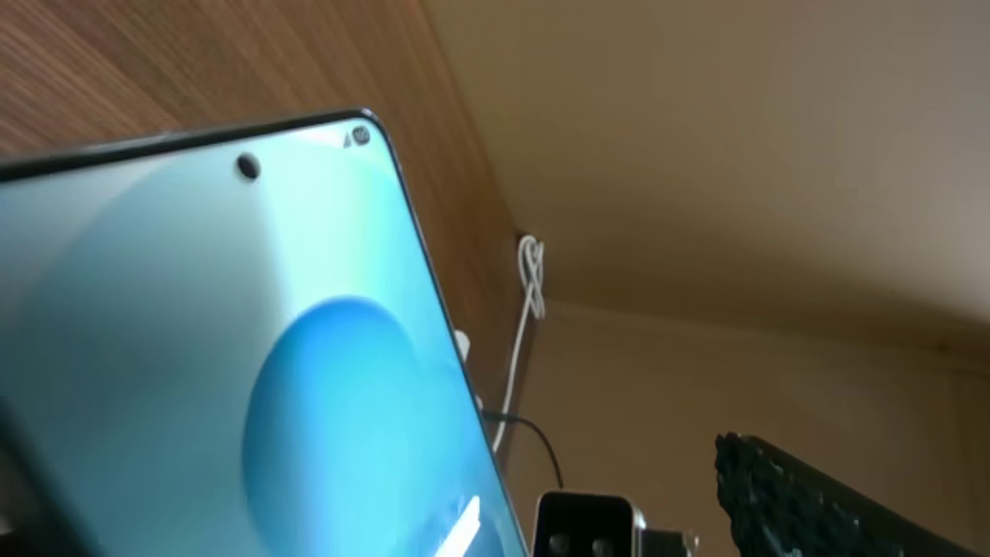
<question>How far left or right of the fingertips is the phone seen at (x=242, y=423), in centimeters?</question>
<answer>3.2 centimeters left to line up with the phone seen at (x=242, y=423).</answer>
